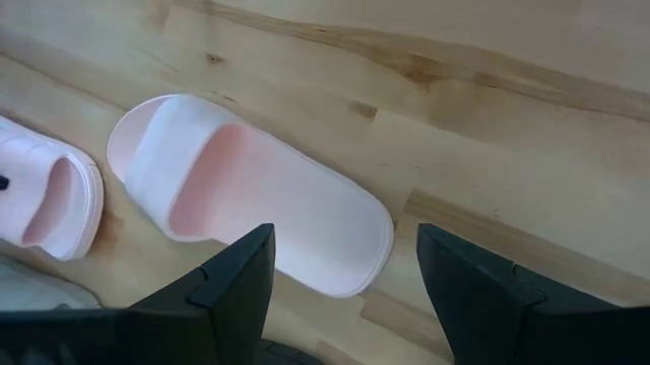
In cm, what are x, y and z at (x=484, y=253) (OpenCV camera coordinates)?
(4.1, 1.8, 8.4)

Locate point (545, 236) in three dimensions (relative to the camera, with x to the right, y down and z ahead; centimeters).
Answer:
(13.9, 3.5, 20.5)

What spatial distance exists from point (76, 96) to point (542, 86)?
420 millimetres

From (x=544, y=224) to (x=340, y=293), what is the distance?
143mm

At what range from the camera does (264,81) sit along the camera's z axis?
273 mm

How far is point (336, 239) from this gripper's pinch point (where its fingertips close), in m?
0.14

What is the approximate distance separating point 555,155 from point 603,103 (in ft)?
0.13

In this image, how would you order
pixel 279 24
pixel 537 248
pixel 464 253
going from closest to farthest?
1. pixel 464 253
2. pixel 537 248
3. pixel 279 24

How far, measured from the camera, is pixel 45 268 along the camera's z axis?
0.35 m

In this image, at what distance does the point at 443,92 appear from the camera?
0.749ft

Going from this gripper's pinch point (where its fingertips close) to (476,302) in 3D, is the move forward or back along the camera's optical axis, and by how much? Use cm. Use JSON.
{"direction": "back", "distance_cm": 3.4}

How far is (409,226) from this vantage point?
231 millimetres

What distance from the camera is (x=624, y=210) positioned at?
19.3 cm

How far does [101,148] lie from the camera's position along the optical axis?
32.8 cm

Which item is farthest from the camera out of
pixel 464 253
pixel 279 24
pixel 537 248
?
pixel 279 24

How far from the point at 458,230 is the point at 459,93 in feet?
0.30

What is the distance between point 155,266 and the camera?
29.9cm

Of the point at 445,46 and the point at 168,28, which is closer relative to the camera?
the point at 445,46

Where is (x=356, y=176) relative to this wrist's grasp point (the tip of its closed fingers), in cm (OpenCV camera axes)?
(1.4, -2.2, 13.6)

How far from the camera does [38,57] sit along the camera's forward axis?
0.37 metres

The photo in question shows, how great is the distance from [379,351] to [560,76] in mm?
218

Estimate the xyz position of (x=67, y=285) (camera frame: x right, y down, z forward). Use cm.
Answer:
(-26.0, 10.6, 33.5)

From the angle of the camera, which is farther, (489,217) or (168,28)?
(168,28)

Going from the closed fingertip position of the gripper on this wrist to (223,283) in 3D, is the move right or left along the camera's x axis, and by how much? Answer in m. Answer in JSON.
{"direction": "left", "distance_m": 0.030}

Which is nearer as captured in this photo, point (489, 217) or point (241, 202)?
point (489, 217)

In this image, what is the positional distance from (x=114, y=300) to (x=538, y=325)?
360mm

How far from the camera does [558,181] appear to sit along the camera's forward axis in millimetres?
205
